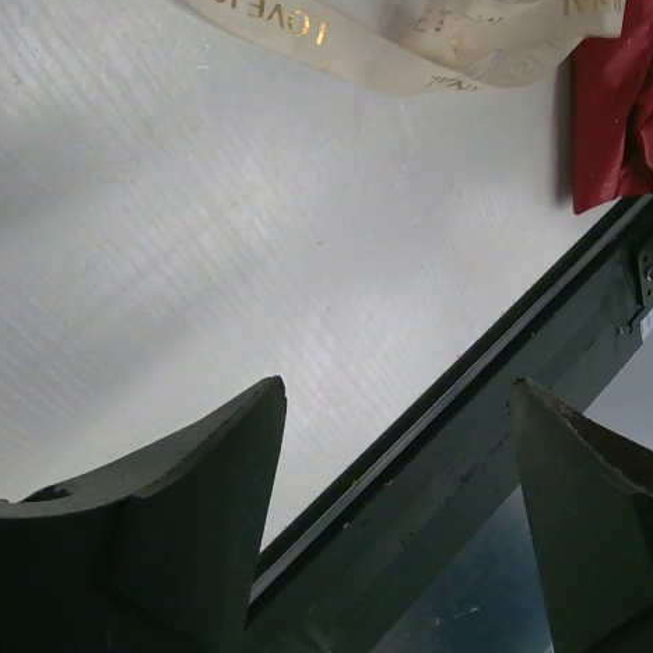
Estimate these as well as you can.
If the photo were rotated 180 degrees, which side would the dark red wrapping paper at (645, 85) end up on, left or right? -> left
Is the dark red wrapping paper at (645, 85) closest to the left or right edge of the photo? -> right
